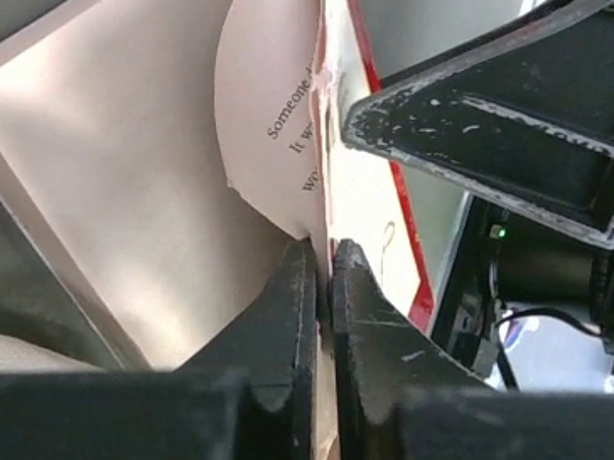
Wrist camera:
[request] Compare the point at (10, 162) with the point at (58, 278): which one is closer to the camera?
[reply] point at (10, 162)
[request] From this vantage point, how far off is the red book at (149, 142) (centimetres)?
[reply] 15.9
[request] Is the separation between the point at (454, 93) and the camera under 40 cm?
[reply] Yes
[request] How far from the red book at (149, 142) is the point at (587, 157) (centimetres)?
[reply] 11.3
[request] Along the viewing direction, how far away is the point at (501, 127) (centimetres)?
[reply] 17.4
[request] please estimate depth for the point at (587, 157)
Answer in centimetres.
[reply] 17.1
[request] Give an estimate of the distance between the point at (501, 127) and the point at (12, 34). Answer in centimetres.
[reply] 12.1
